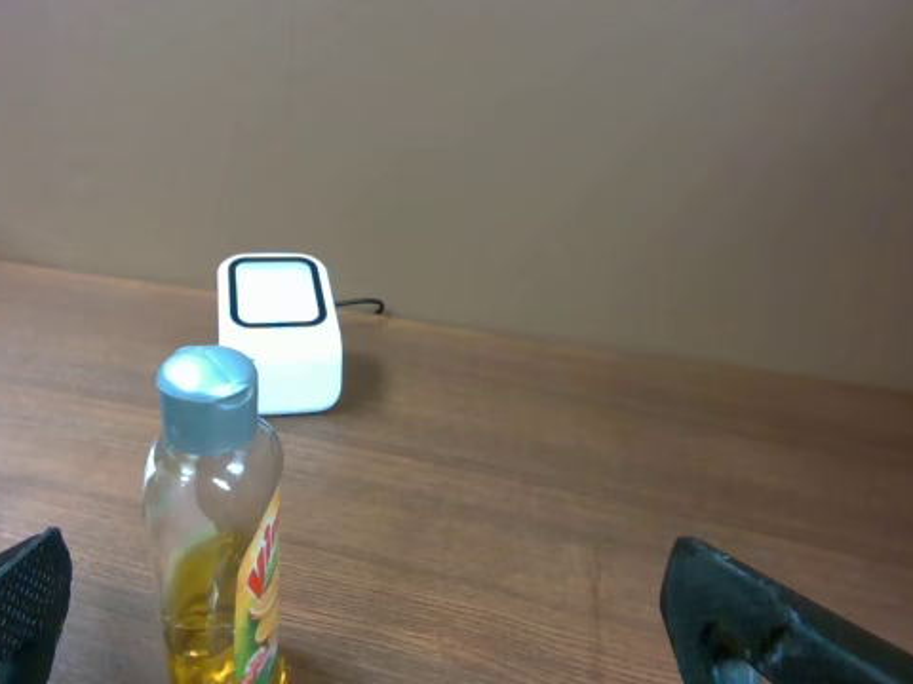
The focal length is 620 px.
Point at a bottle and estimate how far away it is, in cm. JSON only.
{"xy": [213, 466], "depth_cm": 19.4}
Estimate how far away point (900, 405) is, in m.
0.54
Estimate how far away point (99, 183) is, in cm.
65.8
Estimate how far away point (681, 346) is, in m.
0.60
